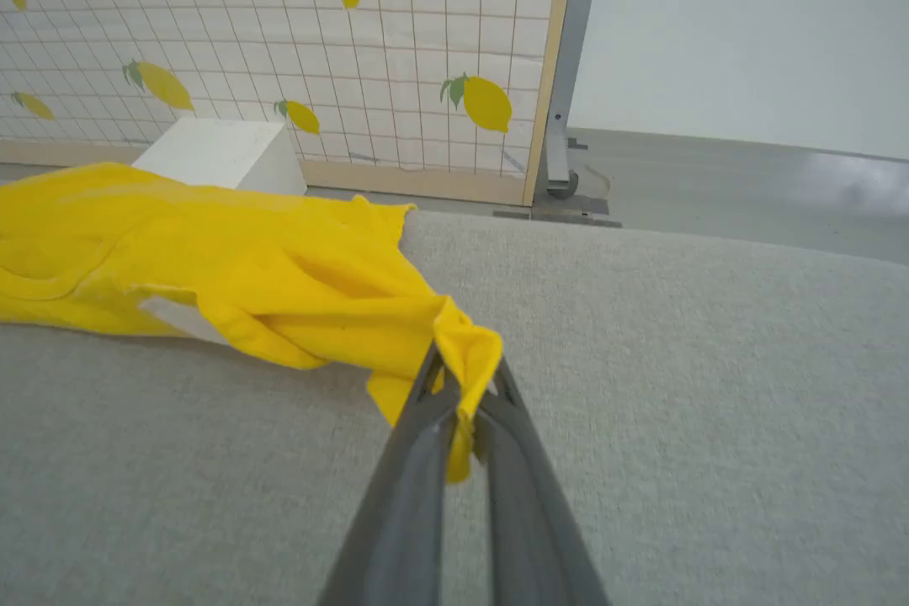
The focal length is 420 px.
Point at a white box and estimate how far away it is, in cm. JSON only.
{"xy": [219, 151], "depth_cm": 72.4}
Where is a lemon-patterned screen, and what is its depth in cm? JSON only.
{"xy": [332, 58], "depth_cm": 66.1}
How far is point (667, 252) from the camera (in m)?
0.26
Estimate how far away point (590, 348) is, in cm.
21.0
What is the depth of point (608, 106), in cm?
82.3
